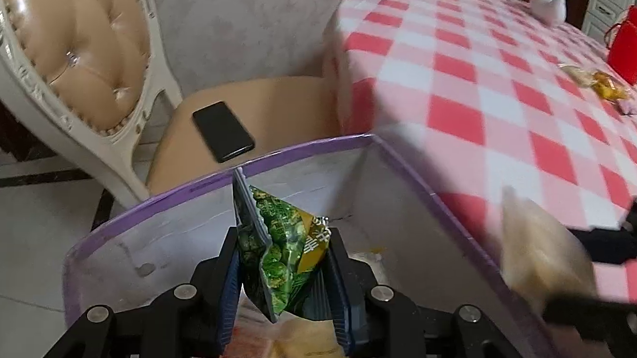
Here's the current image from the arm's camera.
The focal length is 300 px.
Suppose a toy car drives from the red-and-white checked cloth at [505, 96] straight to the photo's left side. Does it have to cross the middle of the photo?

yes

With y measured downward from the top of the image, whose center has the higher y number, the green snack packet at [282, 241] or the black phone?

the green snack packet

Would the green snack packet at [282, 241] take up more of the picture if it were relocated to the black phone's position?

no

